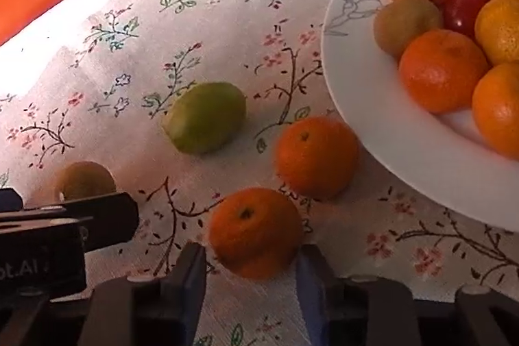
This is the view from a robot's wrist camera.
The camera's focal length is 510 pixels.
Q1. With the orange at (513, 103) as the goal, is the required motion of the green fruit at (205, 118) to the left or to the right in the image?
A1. right

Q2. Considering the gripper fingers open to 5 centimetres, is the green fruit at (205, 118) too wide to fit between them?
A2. No.

